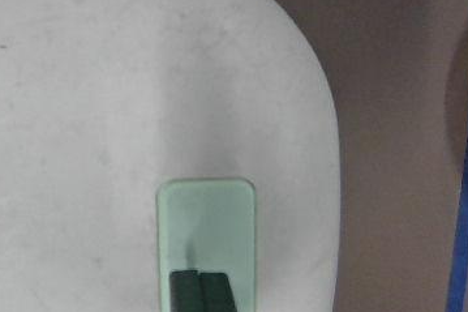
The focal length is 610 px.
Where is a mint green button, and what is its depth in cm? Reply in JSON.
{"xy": [205, 214], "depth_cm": 15.8}
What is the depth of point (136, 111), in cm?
15.5
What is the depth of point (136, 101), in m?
0.155
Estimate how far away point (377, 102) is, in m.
0.336
